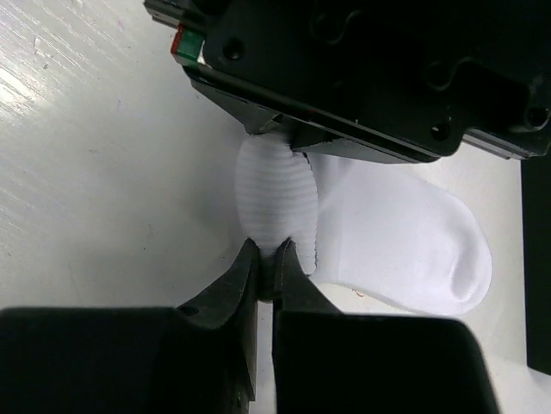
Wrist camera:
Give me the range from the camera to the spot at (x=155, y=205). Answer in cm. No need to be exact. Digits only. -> 13
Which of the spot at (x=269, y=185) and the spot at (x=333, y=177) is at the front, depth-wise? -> spot at (x=269, y=185)
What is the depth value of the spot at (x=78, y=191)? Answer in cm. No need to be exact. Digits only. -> 12
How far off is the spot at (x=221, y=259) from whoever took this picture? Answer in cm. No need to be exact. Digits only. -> 14
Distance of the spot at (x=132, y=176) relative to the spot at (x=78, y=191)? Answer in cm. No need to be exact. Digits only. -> 2
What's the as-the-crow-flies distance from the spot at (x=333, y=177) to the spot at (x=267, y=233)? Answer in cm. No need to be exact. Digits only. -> 6
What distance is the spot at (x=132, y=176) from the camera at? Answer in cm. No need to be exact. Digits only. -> 12
